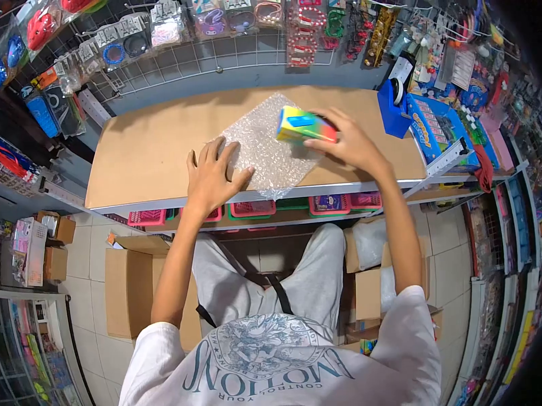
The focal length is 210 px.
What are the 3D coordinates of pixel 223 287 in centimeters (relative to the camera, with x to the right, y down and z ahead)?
(-13.1, 24.4, 55.1)

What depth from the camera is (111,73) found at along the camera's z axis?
1.132ft

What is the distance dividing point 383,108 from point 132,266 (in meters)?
1.149

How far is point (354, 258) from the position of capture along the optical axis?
0.781 meters

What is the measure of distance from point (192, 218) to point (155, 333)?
0.215 meters

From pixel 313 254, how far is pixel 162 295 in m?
0.470

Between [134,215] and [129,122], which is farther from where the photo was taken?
[134,215]

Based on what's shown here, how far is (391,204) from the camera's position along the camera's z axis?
31.3 cm

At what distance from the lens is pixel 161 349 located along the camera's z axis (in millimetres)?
222

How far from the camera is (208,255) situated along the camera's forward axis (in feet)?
2.057

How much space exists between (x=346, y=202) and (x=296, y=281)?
29.1 cm

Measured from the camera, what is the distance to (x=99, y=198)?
1.257 ft

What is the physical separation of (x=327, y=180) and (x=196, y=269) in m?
0.465

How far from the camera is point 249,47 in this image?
0.393 meters

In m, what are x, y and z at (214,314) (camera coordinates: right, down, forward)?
(-0.150, 0.316, 0.511)

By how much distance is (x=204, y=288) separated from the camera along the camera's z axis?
55.5cm

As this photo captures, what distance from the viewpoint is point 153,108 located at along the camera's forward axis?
0.473 meters

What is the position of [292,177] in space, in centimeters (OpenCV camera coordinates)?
(4.2, -4.9, 41.0)

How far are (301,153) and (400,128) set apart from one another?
0.285 m
